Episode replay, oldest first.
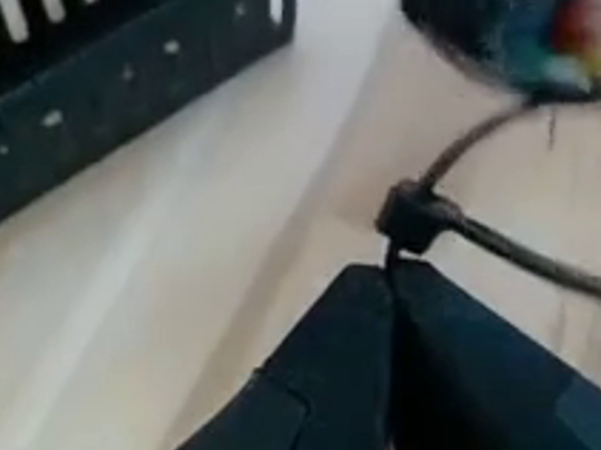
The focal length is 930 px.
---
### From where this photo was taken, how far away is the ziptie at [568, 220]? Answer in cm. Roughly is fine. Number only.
29

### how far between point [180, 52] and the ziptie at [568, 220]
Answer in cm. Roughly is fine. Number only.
13

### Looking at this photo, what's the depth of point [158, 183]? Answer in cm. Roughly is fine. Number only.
30

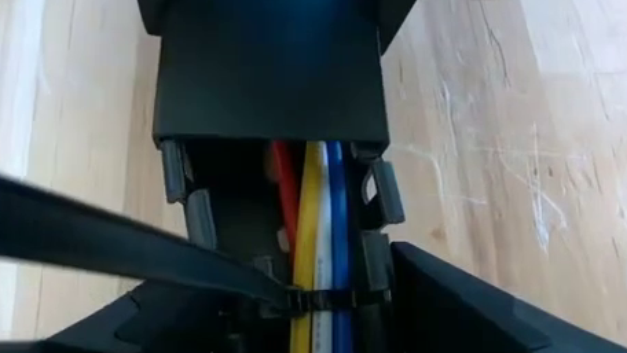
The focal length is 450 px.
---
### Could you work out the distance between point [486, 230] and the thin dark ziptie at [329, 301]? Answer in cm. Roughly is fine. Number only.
8

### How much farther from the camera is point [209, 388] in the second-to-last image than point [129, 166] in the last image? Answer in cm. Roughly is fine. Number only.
12

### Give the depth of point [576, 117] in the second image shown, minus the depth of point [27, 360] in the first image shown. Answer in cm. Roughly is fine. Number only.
-10

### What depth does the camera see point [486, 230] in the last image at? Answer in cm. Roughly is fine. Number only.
15

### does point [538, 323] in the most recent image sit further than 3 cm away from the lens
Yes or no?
yes

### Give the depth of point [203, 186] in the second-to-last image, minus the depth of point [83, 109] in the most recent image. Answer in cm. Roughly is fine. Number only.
15

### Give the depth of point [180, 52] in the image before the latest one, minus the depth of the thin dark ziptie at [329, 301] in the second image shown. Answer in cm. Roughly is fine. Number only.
20

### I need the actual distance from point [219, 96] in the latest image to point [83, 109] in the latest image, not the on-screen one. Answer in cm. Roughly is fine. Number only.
8

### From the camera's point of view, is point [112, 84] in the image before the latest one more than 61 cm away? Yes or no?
no

